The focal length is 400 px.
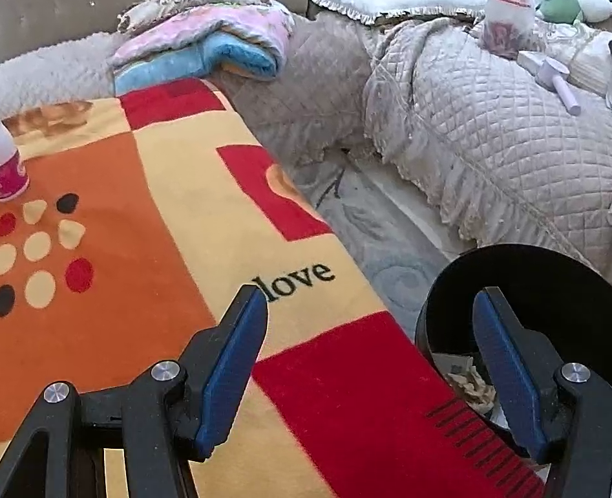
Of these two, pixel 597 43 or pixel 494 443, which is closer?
pixel 494 443

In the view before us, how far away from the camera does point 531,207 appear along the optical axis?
2.293 ft

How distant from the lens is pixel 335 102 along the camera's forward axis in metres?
1.133

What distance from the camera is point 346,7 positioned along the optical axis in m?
1.291

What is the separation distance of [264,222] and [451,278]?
16.4 centimetres

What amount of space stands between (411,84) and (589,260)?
2.232 ft

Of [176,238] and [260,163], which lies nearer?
[176,238]

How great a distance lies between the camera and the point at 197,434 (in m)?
0.074

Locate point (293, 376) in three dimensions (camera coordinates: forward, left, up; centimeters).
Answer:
(23.1, 0.9, -7.6)

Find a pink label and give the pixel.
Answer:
(8, 181)

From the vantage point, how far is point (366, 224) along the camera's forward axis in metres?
1.075

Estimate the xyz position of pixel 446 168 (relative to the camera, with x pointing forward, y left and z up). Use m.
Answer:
(0.938, -0.351, 0.199)

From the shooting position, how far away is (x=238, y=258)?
0.299 metres

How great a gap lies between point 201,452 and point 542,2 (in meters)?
1.417

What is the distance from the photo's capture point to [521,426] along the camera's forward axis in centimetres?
7.3

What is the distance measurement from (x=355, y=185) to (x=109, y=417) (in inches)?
45.30

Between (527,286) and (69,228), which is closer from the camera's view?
(69,228)

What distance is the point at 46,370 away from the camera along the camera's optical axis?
0.224 metres

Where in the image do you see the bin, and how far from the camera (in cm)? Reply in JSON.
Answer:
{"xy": [600, 293], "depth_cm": 29.6}
